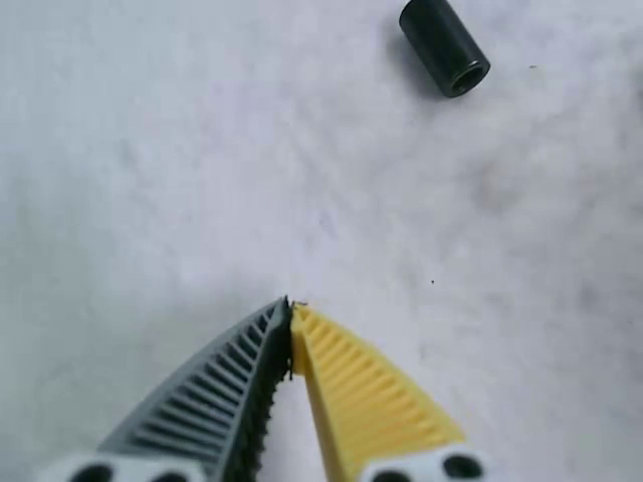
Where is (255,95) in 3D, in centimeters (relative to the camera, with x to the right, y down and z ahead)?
(-2.6, -5.6, 17.7)

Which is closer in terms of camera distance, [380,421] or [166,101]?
[380,421]

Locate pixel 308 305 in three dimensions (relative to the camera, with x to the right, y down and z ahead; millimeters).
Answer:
(-5, 22, 153)

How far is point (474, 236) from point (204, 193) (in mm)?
98

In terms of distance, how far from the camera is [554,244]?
0.152 m

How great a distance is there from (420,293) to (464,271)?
0.017 metres

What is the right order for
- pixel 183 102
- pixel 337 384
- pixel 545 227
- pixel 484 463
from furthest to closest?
pixel 183 102 → pixel 545 227 → pixel 337 384 → pixel 484 463

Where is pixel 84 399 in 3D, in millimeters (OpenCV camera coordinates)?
(-79, 52, 150)

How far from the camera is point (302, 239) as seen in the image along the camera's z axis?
0.523 feet

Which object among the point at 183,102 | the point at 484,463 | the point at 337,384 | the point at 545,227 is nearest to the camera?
the point at 484,463

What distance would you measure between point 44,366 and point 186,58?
12.6 centimetres

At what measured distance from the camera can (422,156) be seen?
0.164 m

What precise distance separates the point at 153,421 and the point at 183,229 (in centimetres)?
9.1

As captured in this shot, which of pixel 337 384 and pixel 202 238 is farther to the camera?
pixel 202 238

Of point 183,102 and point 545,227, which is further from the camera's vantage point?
point 183,102

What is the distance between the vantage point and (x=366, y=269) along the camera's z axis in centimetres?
15.5

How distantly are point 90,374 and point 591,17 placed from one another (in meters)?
0.222

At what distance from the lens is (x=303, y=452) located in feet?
0.462

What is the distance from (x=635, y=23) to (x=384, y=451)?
182 mm

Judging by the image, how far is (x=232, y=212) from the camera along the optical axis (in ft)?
0.539

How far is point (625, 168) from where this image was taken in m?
0.156

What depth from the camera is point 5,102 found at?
18.7 cm

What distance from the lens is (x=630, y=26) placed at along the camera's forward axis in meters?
0.168
